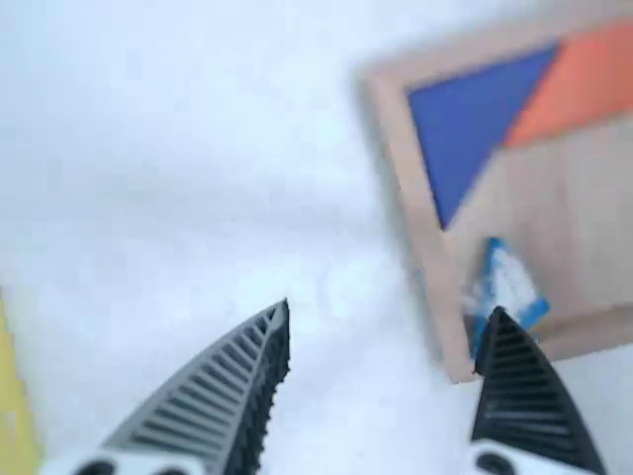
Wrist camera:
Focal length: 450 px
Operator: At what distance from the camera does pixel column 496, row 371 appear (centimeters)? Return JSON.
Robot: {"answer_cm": 9.7}
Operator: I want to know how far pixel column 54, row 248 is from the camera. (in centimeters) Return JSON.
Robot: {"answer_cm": 17.2}
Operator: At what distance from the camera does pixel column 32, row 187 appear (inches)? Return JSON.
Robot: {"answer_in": 6.4}
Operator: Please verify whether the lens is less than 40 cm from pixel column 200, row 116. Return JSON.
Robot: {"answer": true}
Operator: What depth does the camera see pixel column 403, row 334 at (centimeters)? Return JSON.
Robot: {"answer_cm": 17.9}
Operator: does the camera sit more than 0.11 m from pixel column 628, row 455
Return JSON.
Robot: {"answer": true}
